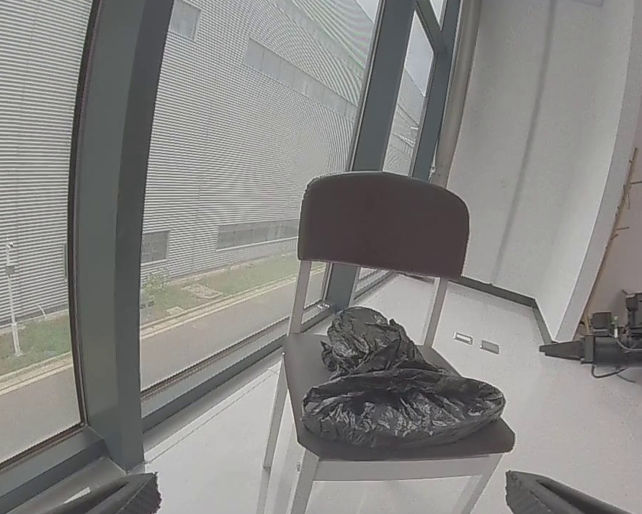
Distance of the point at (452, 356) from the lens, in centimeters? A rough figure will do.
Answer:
187
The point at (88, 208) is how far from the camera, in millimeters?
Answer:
674
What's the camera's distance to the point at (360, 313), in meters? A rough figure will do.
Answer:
0.71
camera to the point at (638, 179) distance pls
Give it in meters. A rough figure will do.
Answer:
2.55
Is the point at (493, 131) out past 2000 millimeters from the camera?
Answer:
yes
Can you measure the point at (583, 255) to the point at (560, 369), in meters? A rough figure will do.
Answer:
0.73
